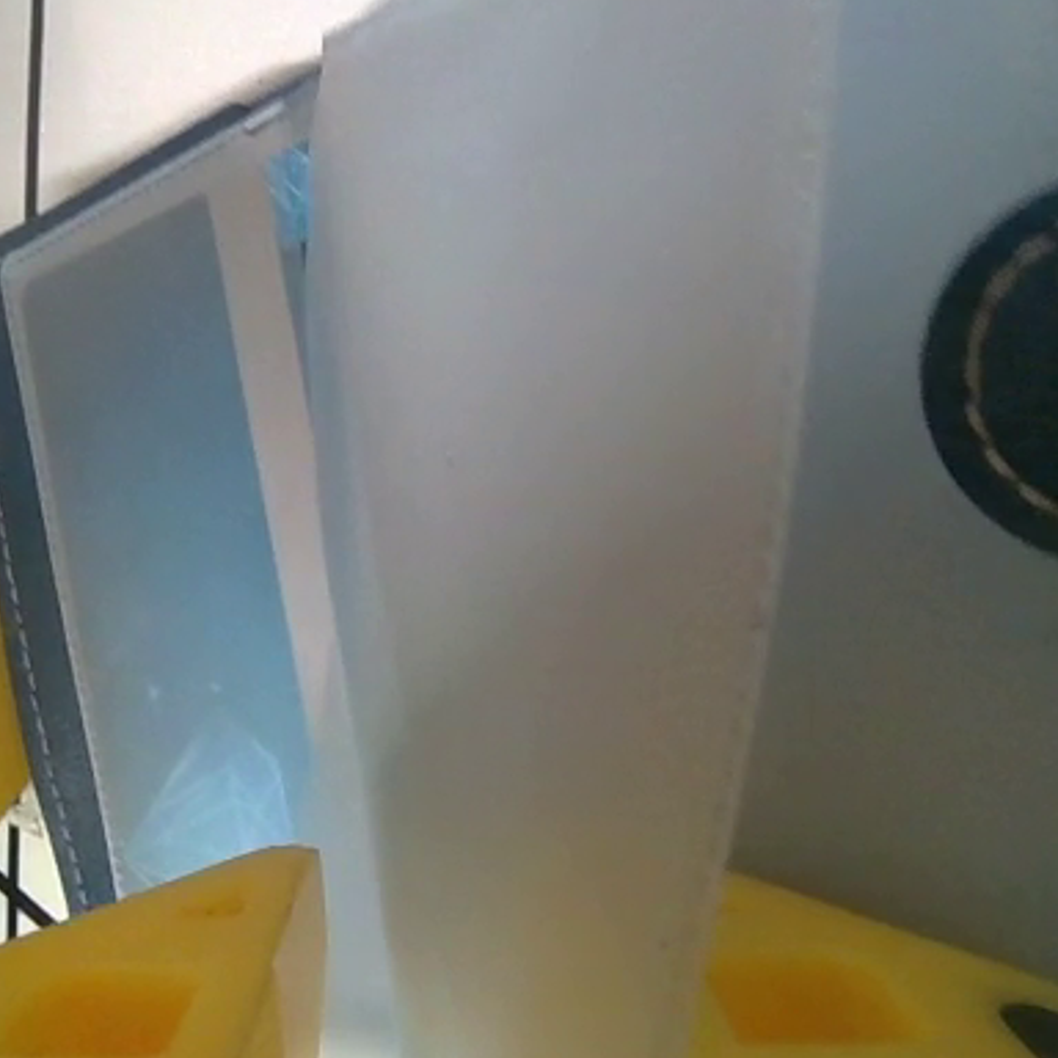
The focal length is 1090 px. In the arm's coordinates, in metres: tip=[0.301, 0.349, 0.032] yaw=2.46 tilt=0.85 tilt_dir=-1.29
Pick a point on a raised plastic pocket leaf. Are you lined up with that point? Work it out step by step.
Raised plastic pocket leaf: pixel (563, 513)
Going straight down, the gripper lands at: (459, 893)
Gap right in the image ≈ 0.009 m
Gap up in the image ≈ 0.033 m
Image right, in the arm's axes = (cos(yaw), sin(yaw)) = (cos(2.46), sin(2.46)) = (-0.777, 0.630)
Image up, in the arm's axes = (-sin(yaw), cos(yaw)) = (-0.630, -0.777)
Move = gap right · image right + gap up · image up = 0.009 · (-0.777, 0.630) + 0.033 · (-0.630, -0.777) = (-0.028, -0.020) m
New position = tip + move = (0.301, 0.349) + (-0.028, -0.020) = (0.273, 0.329) m
Distance to move = √((-0.028)² + (-0.020)²) = 0.034 m
Lined up (within 0.02 m)? 0.034 ≥ 0.02, so no
